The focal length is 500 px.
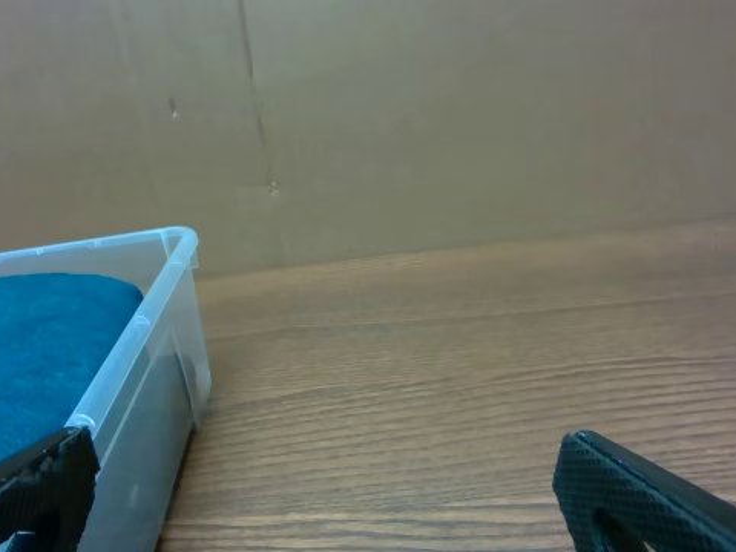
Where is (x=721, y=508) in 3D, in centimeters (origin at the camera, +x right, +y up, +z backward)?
(4.4, -2.9, -6.6)

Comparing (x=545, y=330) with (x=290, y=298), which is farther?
(x=290, y=298)

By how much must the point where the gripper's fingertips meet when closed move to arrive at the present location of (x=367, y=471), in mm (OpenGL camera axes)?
(7, -95, -235)

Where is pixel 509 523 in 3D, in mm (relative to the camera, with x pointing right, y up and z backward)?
(79, -140, -287)

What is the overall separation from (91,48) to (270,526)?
54.0 centimetres

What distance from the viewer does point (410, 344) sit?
0.458 m

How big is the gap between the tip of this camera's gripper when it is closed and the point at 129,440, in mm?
191

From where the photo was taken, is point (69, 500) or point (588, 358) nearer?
point (69, 500)

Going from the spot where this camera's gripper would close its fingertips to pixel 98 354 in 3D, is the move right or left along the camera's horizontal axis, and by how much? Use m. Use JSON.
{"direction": "left", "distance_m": 0.157}

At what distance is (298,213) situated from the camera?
2.042 ft

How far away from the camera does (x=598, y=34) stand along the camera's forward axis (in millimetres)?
557

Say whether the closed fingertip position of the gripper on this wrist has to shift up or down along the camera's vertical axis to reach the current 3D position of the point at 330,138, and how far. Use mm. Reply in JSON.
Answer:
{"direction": "up", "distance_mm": 197}

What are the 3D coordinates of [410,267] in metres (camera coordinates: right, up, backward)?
(0.049, 0.010, -0.602)

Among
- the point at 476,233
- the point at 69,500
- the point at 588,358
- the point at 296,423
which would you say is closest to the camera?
the point at 69,500

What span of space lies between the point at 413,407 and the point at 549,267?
0.879 ft

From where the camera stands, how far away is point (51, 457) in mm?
77

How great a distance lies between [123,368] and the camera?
233 millimetres

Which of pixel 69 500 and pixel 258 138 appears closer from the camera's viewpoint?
pixel 69 500

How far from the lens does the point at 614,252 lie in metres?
0.582

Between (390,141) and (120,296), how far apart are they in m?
0.364

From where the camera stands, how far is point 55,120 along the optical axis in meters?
0.564

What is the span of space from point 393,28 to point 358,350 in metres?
0.352

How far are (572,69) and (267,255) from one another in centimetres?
41.8

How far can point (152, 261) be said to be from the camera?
0.400 meters

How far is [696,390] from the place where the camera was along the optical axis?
1.215 feet

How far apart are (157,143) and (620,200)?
0.567 m

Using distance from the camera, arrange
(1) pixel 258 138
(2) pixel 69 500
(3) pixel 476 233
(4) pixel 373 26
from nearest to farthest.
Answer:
(2) pixel 69 500 → (4) pixel 373 26 → (1) pixel 258 138 → (3) pixel 476 233
